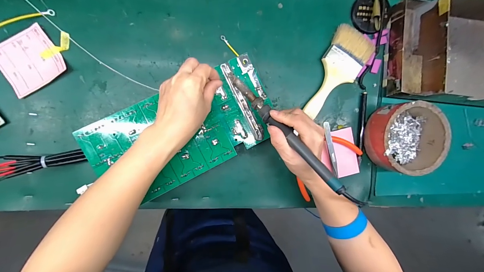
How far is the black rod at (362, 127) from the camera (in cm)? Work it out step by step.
Edge pixels: (364, 91), (359, 164)
Actual span ≈ 13.5 cm
Apparent span = √((364 − 359)² + (164 − 91)²) = 73 px
Focal length ≈ 220 px
Distance = focal length × actual span ÷ apparent span = 220 × 13.5 ÷ 73 = 40.7 cm
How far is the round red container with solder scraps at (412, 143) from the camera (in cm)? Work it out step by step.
Edge pixels: (363, 138), (451, 138)
Actual span ≈ 15.5 cm
Apparent span = 451 − 363 = 88 px
Distance = focal length × actual span ÷ apparent span = 220 × 15.5 ÷ 88 = 38.8 cm
